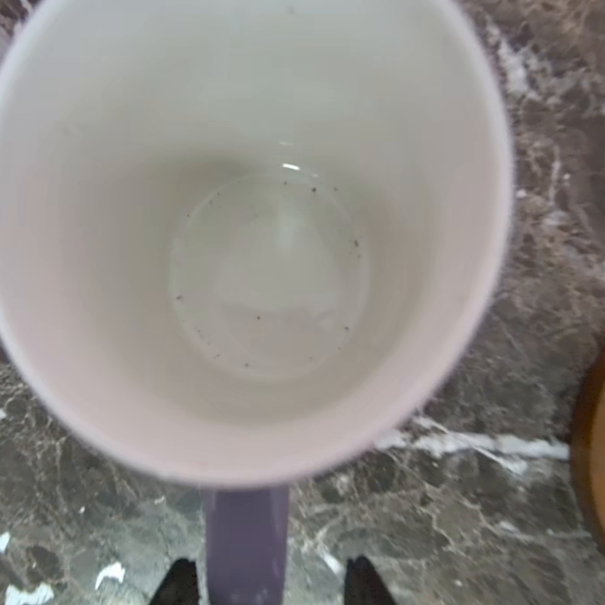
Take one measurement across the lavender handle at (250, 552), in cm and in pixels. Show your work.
Physical size: about 1.5 cm
Endpoints: (205, 554), (287, 552)
Size in the image = sqrt((287 - 205)^2 + (554 - 552)^2) = 82 px
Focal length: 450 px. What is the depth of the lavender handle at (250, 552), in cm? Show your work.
Depth = focal length * physical size / size in the image = 450 * 1.5 / 82 = 8.2 cm
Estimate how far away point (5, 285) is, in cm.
7.4
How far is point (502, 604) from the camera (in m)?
0.155
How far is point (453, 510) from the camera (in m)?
0.157
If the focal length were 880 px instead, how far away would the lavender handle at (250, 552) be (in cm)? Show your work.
Depth = focal length * physical size / size in the image = 880 * 1.5 / 82 = 16.1 cm
